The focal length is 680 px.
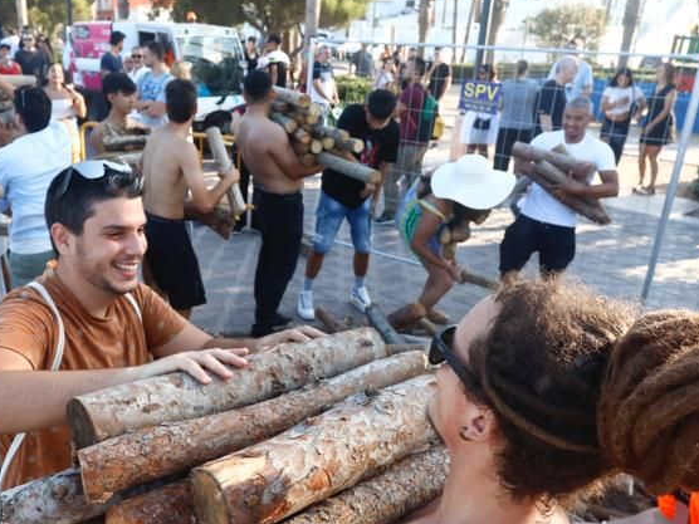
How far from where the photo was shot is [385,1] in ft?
185

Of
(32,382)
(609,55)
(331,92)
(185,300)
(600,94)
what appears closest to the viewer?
(32,382)

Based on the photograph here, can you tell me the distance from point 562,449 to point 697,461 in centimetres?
23

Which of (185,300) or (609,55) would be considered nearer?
(185,300)

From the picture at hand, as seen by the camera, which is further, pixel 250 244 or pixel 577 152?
pixel 250 244

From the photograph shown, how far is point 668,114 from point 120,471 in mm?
9898

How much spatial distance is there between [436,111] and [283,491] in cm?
819

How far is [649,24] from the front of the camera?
69902mm

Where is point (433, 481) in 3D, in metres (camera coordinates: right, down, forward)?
(0.22, 0.59, 1.85)

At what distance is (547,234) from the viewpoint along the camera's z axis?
6097mm

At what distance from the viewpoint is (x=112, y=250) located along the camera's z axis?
7.49ft

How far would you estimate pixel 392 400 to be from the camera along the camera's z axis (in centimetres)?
193

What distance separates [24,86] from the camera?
583cm

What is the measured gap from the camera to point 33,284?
224 centimetres

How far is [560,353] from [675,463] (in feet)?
0.87

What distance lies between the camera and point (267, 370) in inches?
80.2

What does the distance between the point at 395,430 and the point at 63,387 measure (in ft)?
3.01

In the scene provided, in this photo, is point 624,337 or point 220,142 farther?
point 220,142

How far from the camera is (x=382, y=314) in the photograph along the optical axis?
21.1 feet

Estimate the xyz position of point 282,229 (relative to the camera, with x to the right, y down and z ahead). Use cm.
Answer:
(-61, -29, 609)

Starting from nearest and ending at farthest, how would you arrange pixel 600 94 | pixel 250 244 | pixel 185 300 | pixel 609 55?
pixel 185 300 < pixel 609 55 < pixel 250 244 < pixel 600 94

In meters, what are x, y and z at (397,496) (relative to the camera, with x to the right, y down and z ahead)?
(0.12, 0.61, 1.77)

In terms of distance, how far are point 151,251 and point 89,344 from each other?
309 cm
